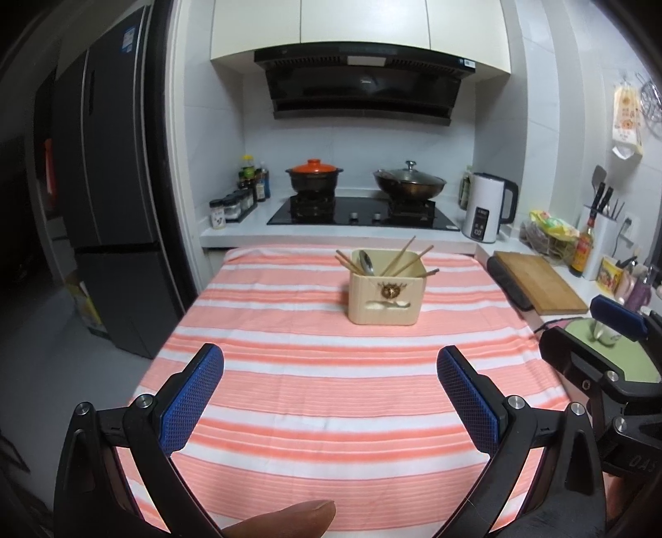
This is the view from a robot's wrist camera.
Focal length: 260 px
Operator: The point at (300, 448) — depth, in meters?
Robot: 0.308 meters
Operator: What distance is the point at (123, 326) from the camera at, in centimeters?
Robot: 113.3 centimeters
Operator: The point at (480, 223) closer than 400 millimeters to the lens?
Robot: no
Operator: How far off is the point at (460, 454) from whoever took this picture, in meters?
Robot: 0.274 meters
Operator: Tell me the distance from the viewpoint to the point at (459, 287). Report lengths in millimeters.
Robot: 658 millimeters
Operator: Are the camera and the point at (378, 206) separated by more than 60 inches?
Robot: no
